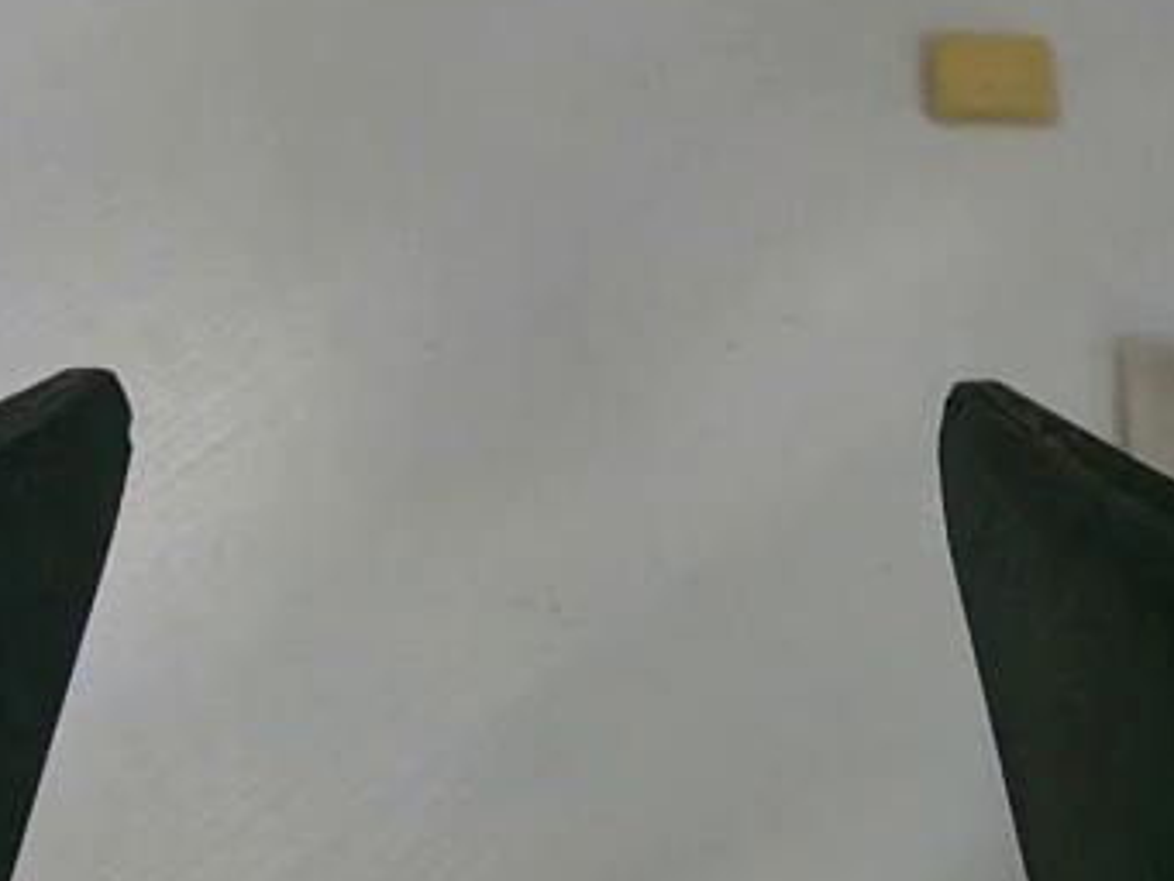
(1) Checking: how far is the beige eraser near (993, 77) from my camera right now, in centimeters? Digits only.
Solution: 36.2
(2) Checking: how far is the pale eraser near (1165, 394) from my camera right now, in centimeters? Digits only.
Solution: 34.3
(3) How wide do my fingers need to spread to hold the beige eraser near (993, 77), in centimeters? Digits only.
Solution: 2.5
